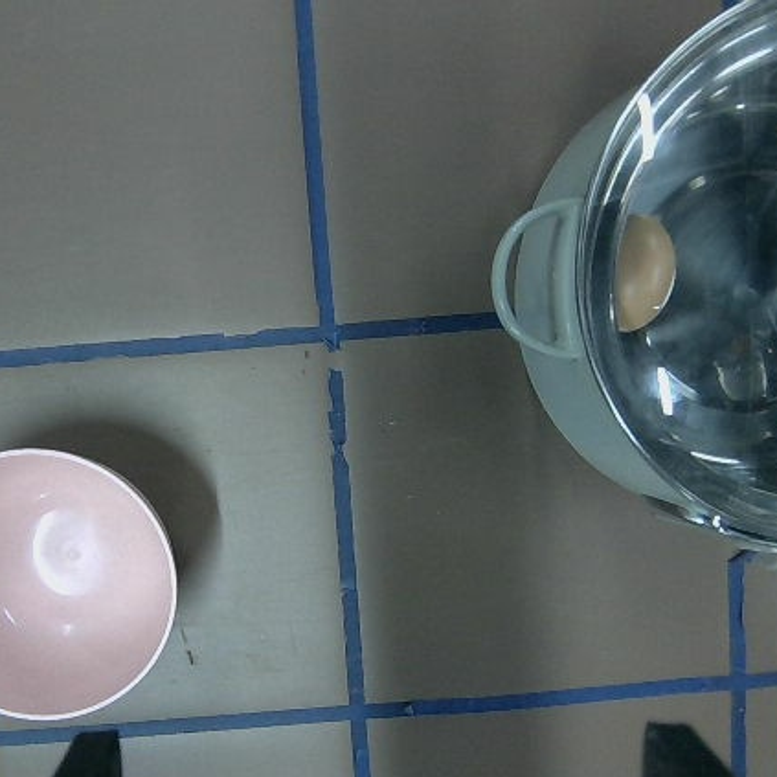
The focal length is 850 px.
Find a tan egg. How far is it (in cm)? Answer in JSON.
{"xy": [645, 267], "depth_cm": 43.0}
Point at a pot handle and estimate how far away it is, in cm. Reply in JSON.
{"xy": [564, 348], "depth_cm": 38.9}
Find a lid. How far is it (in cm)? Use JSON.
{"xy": [748, 377], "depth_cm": 47.5}
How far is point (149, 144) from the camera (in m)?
0.494
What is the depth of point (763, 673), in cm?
53.7
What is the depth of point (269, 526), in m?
0.524
